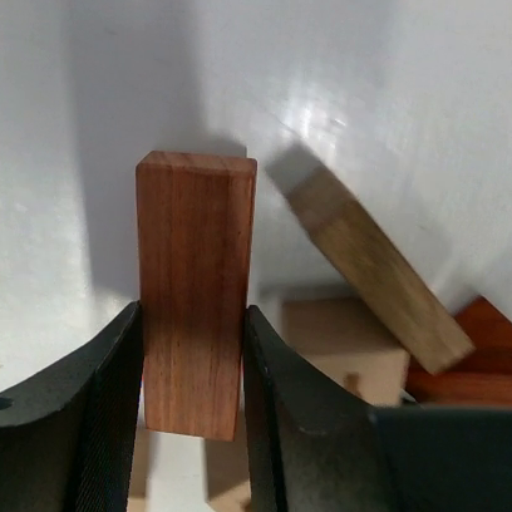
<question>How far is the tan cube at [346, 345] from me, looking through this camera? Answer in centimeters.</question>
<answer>13.6 centimeters</answer>
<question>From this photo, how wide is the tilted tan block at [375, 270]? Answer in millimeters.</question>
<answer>14 millimeters</answer>
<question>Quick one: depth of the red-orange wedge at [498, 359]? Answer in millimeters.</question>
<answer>142 millimeters</answer>
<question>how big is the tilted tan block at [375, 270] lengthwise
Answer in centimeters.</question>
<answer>6.5 centimeters</answer>
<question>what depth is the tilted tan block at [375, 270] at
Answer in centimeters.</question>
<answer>12.1 centimeters</answer>
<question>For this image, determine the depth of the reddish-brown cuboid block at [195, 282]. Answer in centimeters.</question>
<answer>13.3 centimeters</answer>
